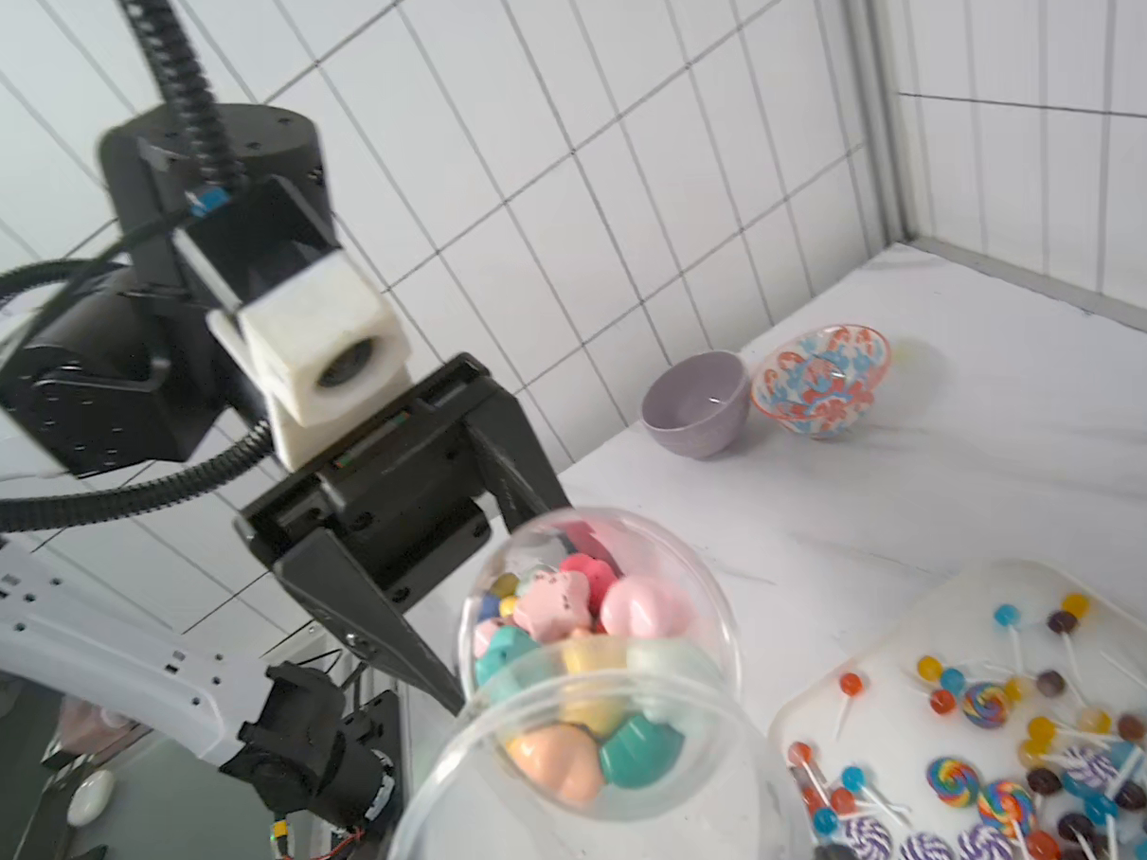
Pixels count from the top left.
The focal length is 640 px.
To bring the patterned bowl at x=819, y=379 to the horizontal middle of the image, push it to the left.
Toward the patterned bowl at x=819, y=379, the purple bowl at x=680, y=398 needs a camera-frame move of 5.1 inches to the right, 0.3 inches up and 2.2 inches back.
